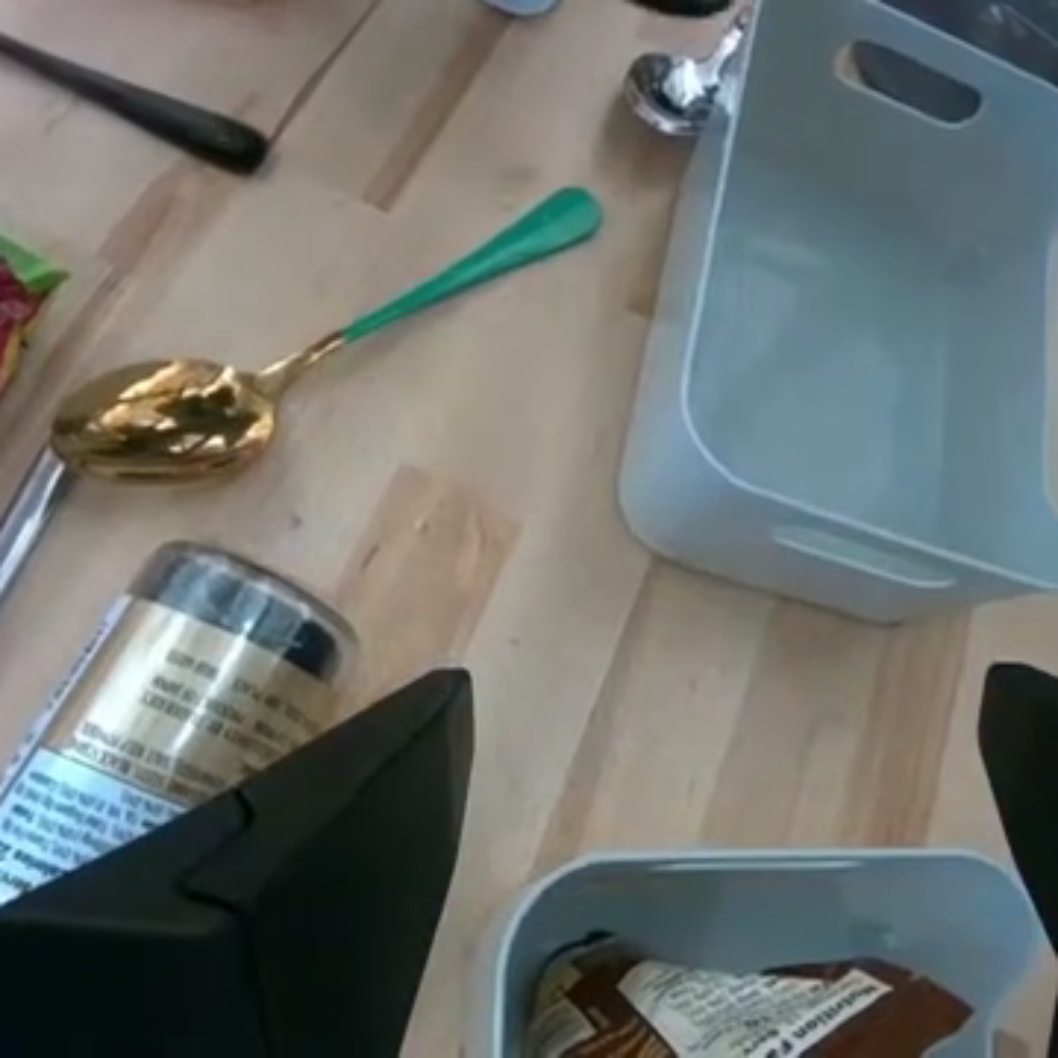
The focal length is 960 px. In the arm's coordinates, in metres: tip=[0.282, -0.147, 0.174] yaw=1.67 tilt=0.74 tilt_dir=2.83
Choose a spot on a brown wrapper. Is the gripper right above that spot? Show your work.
Brown wrapper: pixel (753, 1009)
Spot straight below the gripper: (458, 790)
Gap right in the picture ≈ 0.051 m
Gap up in the picture ≈ -0.048 m
Picture right, in the arm's axes = (cos(yaw), sin(yaw)) = (cos(1.67), sin(1.67)) = (-0.099, 0.995)
Picture up, in the arm's axes = (-sin(yaw), cos(yaw)) = (-0.995, -0.099)
Move = gap right * picture right + gap up * picture up = 0.051 * (-0.099, 0.995) + (-0.048) * (-0.995, -0.099) = (0.043, 0.055) m
Target = tip + move = (0.282, -0.147) + (0.043, 0.055) = (0.325, -0.092) m
Distance to move = sqrt(0.043^2 + 0.055^2) = 0.070 m
Lined up (within 0.02 m)? 0.070 >= 0.02, so no
